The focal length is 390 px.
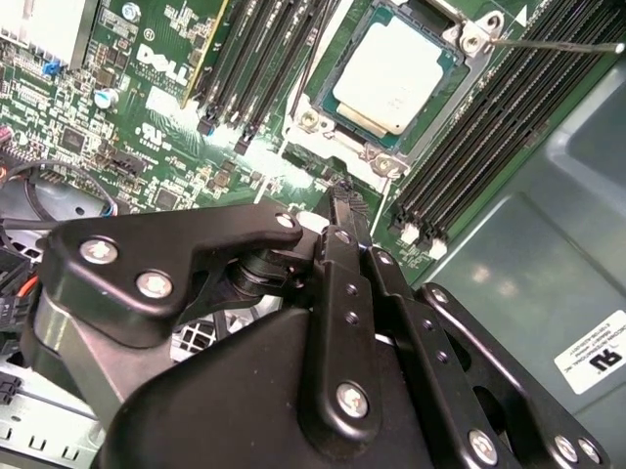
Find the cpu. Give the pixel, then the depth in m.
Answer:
(396, 76), 0.185 m

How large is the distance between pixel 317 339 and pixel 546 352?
0.400ft

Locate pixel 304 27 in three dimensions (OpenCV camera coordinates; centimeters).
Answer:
(-0.3, -9.6, 18.1)

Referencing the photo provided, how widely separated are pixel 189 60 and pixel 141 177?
0.07 metres

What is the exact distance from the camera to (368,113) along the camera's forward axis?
0.19 m

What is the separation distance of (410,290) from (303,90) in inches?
4.84

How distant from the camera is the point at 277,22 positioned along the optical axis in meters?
0.18

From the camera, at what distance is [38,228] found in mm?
218

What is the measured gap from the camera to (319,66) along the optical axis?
0.19m

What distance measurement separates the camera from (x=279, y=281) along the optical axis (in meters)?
0.11

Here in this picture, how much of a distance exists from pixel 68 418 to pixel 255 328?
196 mm

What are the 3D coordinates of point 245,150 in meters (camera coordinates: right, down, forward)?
(-0.037, -0.045, 0.214)

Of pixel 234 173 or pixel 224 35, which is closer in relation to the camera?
pixel 224 35

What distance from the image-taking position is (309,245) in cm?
12.2

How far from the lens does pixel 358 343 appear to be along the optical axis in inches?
3.05

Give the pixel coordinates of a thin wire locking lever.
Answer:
(558, 47)

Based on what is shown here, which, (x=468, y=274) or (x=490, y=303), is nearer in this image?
(x=490, y=303)

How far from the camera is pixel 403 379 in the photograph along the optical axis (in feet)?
0.28
